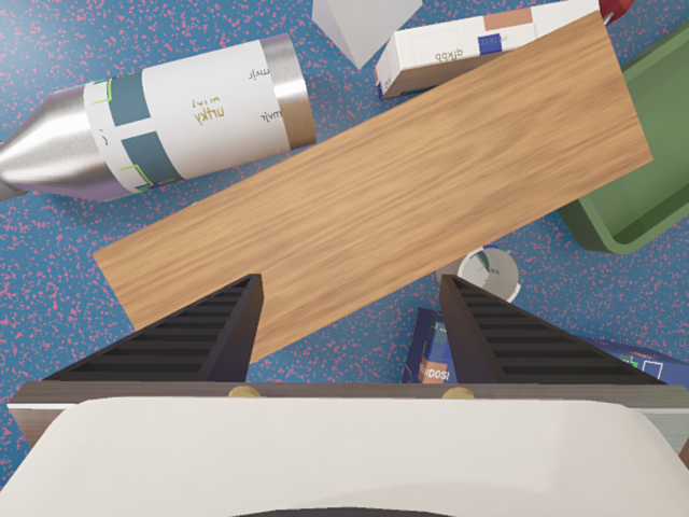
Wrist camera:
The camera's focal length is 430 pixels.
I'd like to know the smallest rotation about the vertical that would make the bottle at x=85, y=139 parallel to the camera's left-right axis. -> 16°
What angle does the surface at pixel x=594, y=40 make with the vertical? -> 90°
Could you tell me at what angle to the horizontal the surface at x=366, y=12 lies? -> 50°
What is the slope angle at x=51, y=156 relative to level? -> 29°
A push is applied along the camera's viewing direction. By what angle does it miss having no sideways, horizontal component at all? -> 9°
